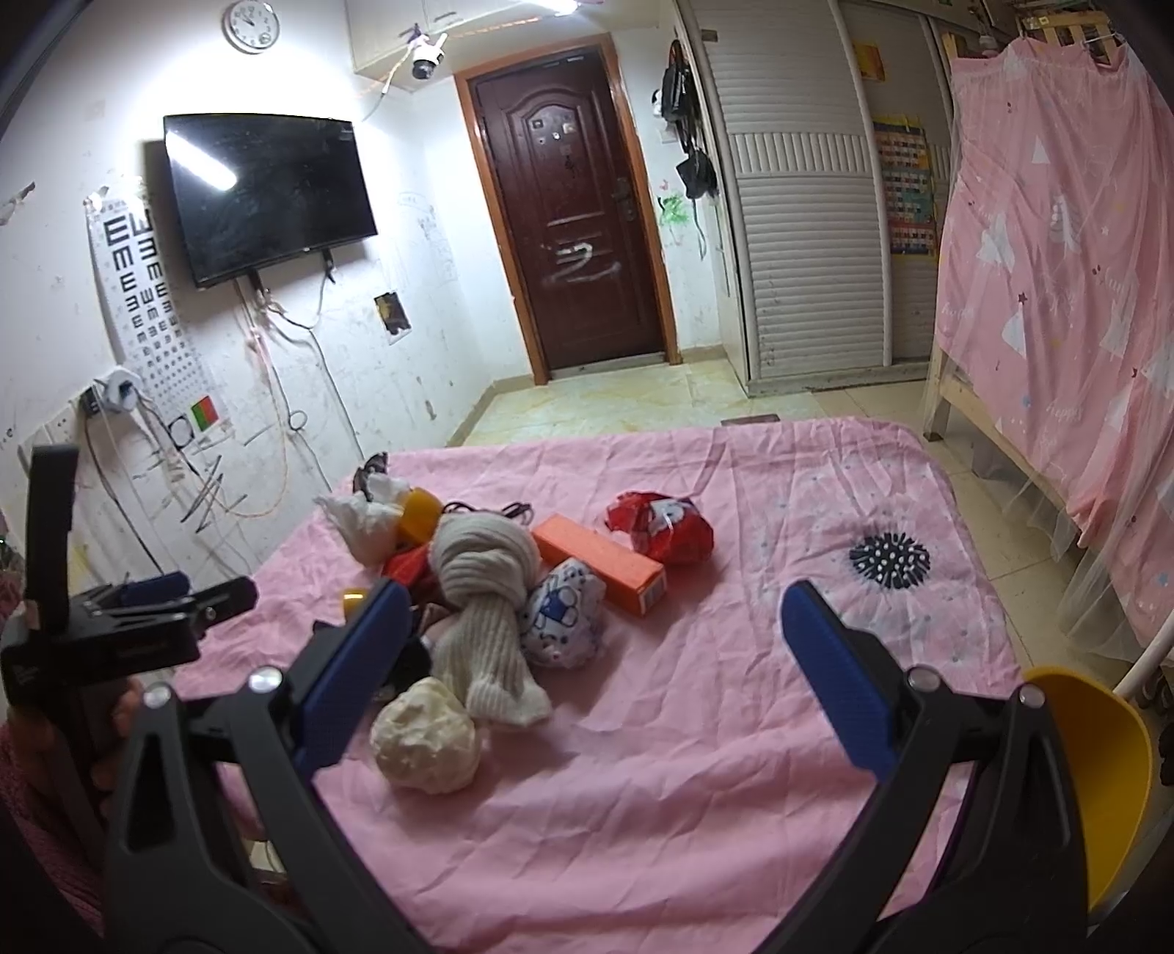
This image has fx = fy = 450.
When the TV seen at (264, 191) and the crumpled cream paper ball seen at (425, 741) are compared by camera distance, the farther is the TV.
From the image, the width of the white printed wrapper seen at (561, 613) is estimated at 42 millimetres.
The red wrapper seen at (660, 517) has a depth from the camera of 266 millimetres.
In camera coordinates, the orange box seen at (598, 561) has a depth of 252 millimetres.
